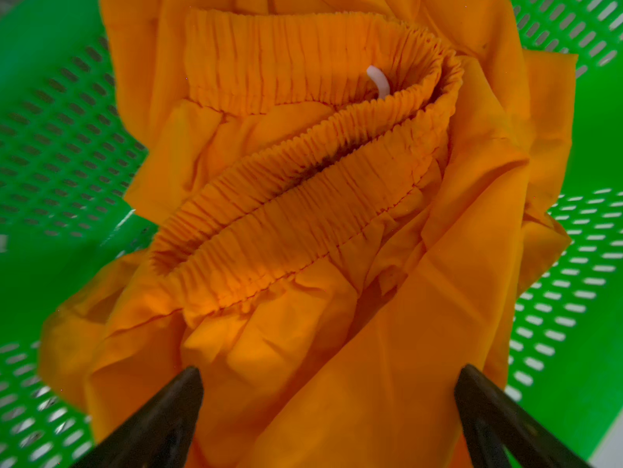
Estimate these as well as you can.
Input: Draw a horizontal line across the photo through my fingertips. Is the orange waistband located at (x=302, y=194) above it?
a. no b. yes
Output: b. yes
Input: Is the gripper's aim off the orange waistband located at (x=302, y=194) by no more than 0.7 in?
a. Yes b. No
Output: b. No
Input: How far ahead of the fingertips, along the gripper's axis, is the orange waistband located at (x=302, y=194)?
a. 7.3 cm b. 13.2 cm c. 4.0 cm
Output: a. 7.3 cm
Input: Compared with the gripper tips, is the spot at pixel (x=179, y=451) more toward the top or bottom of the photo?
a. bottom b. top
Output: a. bottom
